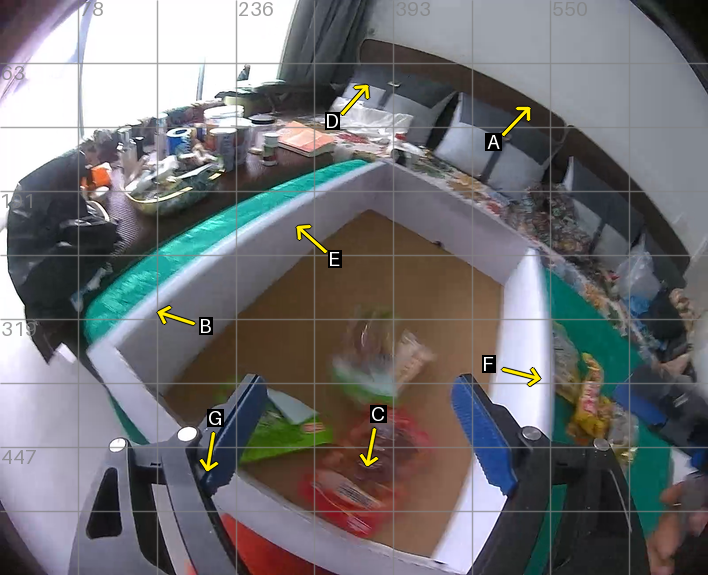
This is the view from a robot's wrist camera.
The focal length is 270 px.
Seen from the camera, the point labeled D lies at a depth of 110.1 cm.
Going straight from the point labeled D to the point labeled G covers 159.1 cm.
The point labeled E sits 29.1 cm from the camera.
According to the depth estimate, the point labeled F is 20.2 cm from the camera.
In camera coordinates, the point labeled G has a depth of 5.7 cm.
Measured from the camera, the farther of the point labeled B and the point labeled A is the point labeled A.
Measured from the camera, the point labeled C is 20.2 cm away.
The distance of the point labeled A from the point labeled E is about 147.0 cm.
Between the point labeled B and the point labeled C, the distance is 20.2 cm.
